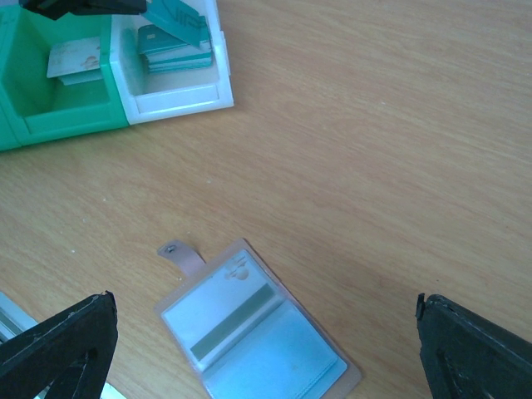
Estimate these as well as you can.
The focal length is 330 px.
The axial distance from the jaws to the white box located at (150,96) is 29.6 centimetres.
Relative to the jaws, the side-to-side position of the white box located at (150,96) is 12.6 centimetres left.
